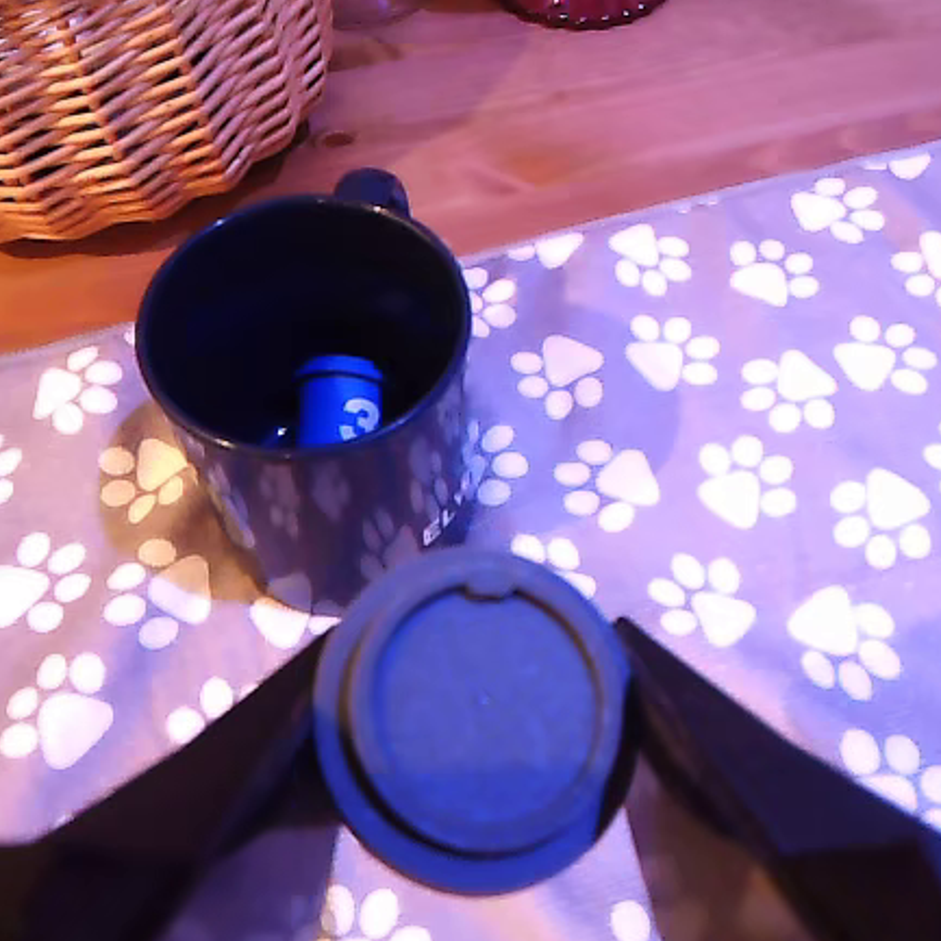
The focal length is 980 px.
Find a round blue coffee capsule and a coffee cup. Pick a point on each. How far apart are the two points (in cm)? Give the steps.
Round blue coffee capsule: pixel (468, 703), depth ≈ 10.3 cm
Coffee cup: pixel (305, 503), depth ≈ 23.7 cm
Difference across the image ≈ 3.7 cm
Depth difference = 23.7 - 10.3 = 13.4 cm
Total distance = sqrt(difference across the image^2 + depth difference^2) = sqrt(3.7^2 + 13.4^2) = 13.9 cm
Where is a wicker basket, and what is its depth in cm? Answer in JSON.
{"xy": [38, 57], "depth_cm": 29.7}
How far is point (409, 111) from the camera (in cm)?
41.9
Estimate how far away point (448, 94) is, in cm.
42.5
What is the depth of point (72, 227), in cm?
35.8
